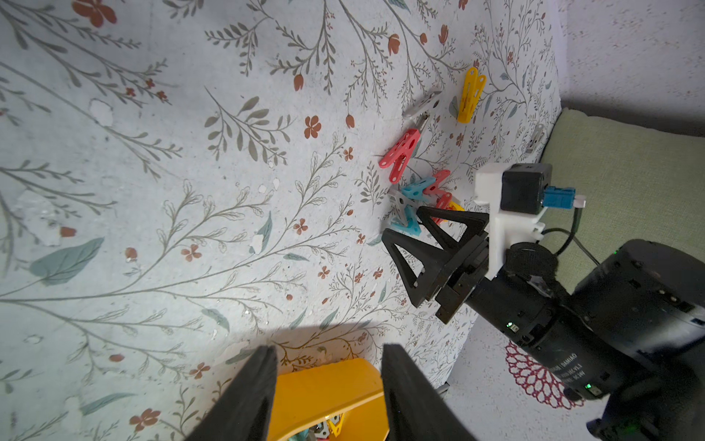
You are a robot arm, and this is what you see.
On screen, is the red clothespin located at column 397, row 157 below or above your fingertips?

above

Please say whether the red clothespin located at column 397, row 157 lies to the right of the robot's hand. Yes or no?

yes

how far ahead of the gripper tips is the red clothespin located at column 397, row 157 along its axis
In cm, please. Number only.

18.7

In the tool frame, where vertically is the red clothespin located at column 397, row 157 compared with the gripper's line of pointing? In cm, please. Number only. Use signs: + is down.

-2.8

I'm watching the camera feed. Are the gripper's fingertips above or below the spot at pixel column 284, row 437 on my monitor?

above

